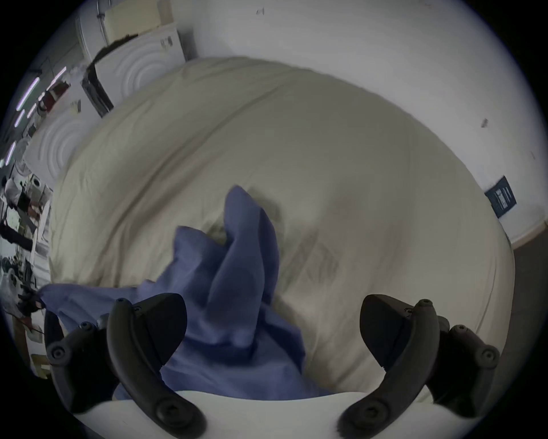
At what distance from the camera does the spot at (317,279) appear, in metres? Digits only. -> 0.154
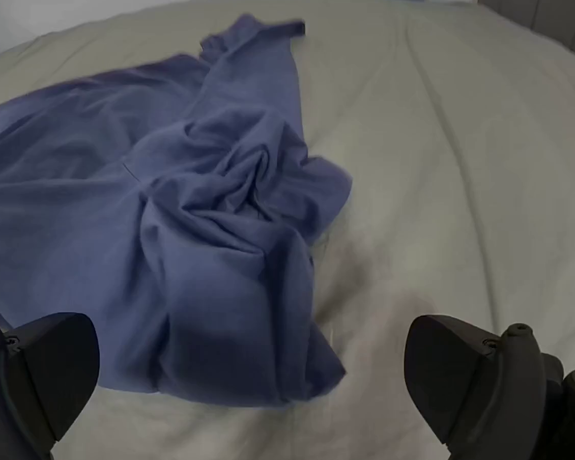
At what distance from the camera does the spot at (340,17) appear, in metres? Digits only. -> 0.447
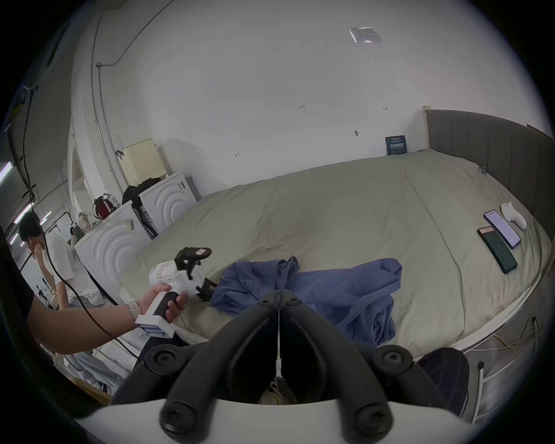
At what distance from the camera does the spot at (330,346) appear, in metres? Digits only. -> 0.050
